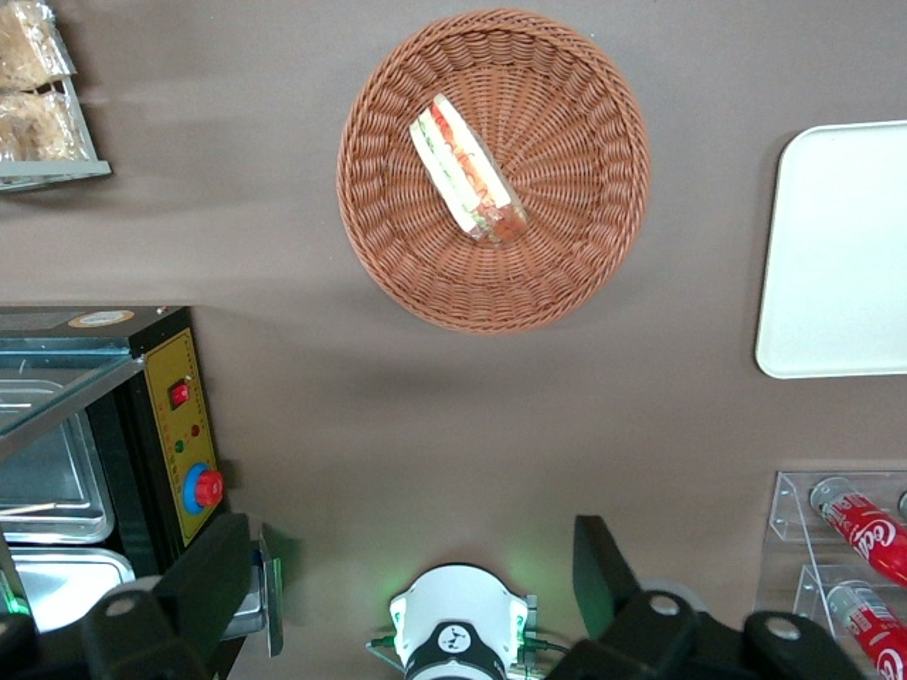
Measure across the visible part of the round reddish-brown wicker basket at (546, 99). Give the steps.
Actual size ~ 28.8 cm
Opposite edges: (339, 185), (647, 159)
Size in the image = sqrt((647 - 339)**2 + (185 - 159)**2) = 309 px
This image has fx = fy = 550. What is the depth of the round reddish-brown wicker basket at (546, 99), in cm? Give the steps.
Distance from the camera = focal length * actual size / size in the image = 550 * 28.8 / 309 = 51.3 cm
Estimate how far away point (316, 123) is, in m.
0.560
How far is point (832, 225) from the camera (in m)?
0.565
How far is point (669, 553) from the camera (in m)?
0.713
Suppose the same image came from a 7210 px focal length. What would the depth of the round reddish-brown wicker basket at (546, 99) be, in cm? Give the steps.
Distance from the camera = focal length * actual size / size in the image = 7210 * 28.8 / 309 = 672.0 cm
